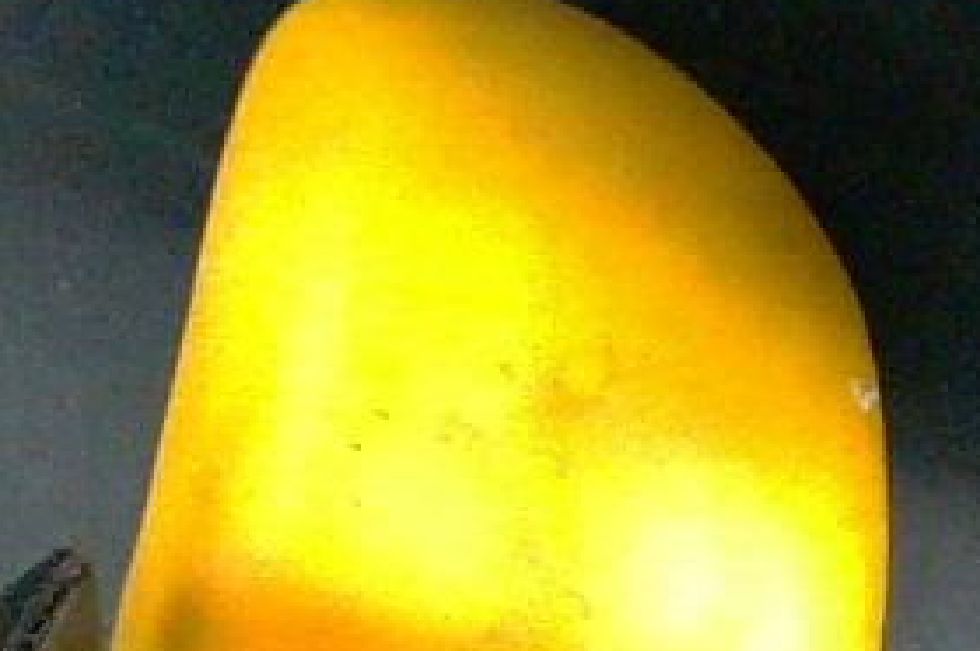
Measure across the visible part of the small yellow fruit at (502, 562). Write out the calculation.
Real size ~ 5.6 cm
Opposite edges: (140, 539), (880, 588)
Size in the image = sqrt((880 - 140)**2 + (588 - 539)**2) = 742 px
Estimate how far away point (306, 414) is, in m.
0.098
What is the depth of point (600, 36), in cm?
11.7
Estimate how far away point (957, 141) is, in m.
0.148
